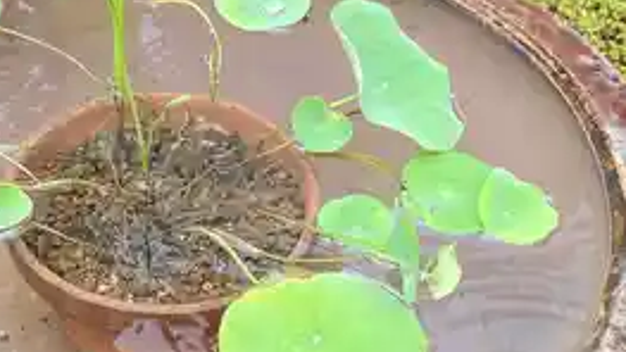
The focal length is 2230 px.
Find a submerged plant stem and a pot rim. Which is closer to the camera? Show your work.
Submerged plant stem: pixel (215, 41), depth ≈ 150.1 cm
Pot rim: pixel (146, 305), depth ≈ 127.4 cm
Depths: 127.4 < 150.1
Closer: pot rim
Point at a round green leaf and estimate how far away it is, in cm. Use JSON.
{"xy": [324, 343], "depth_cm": 118.5}
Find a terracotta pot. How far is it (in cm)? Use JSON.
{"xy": [151, 319], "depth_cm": 128.0}
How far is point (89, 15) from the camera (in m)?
1.523
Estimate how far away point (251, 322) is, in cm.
118.9
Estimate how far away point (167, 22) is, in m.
1.531
